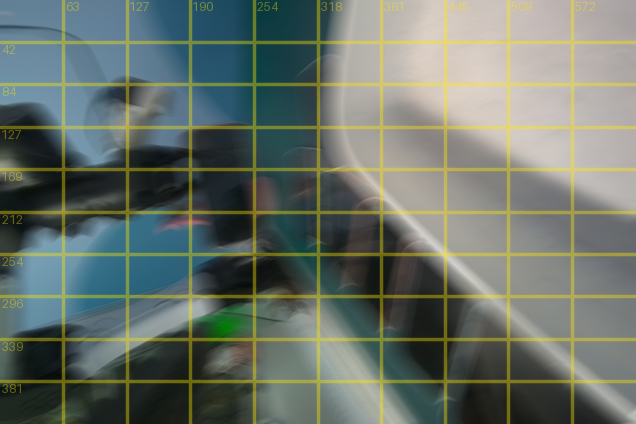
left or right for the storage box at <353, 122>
Right

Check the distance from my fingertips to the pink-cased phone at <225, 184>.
29.5 cm

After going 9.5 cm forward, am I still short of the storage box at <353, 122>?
Yes

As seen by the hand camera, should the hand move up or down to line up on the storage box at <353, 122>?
Up

